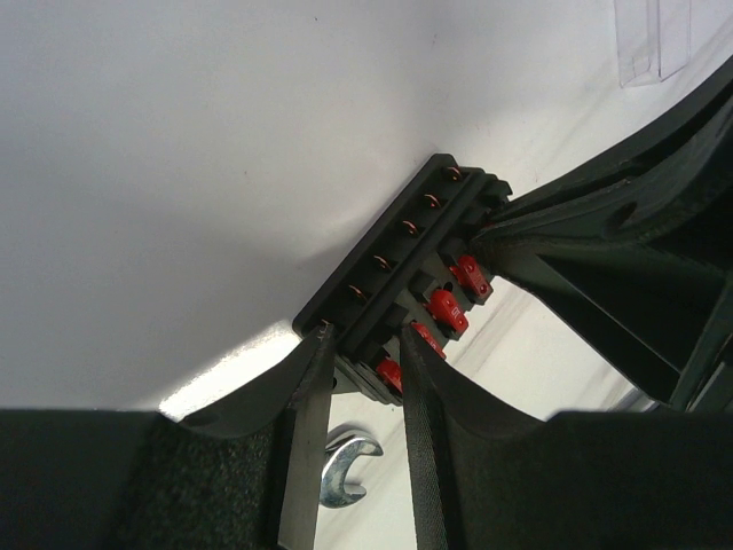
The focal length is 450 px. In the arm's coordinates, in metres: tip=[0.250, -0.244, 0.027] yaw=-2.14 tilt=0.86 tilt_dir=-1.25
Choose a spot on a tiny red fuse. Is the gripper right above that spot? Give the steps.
Tiny red fuse: at (387, 369)
Going straight down, the gripper lands at: (347, 330)
Offset right in the picture ≈ 0.010 m
Offset up in the picture ≈ -0.014 m
Picture right, in the arm's axes = (cos(yaw), sin(yaw)) = (cos(-2.14), sin(-2.14)) = (-0.539, -0.842)
Picture up, in the arm's axes = (-sin(yaw), cos(yaw)) = (0.842, -0.539)
Move = offset right * picture right + offset up * picture up = 0.010 * (-0.539, -0.842) + (-0.014) * (0.842, -0.539) = (-0.017, -0.001) m
New position = tip + move = (0.250, -0.244) + (-0.017, -0.001) = (0.233, -0.245) m
Distance to move = sqrt((-0.017)^2 + (-0.001)^2) = 0.017 m
Lined up (within 0.02 m)? 0.017 < 0.02, so yes
